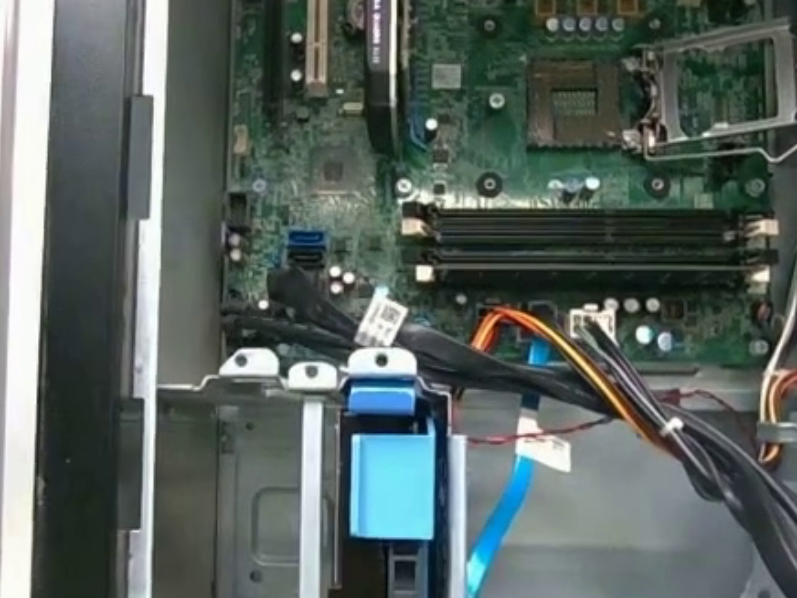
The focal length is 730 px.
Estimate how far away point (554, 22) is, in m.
0.323
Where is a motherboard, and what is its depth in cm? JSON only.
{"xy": [448, 114], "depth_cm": 33.0}
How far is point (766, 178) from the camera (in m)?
0.320
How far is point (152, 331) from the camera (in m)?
0.179
